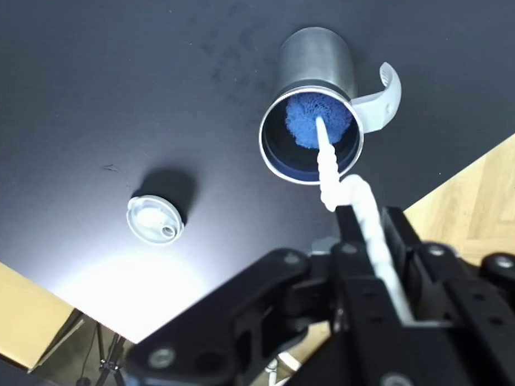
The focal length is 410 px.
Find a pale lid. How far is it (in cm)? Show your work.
Pixel: (153, 223)
Edge pixels: (126, 215), (183, 224)
Size in the image = √((183 - 126)² + (224 - 215)²) = 58 px
Real size ≈ 9.3 cm
Distance from the camera = focal length × real size / size in the image = 410 × 9.3 / 58 = 65.7 cm
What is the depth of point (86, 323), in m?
1.686
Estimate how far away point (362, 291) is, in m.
0.099
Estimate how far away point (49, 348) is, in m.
1.412
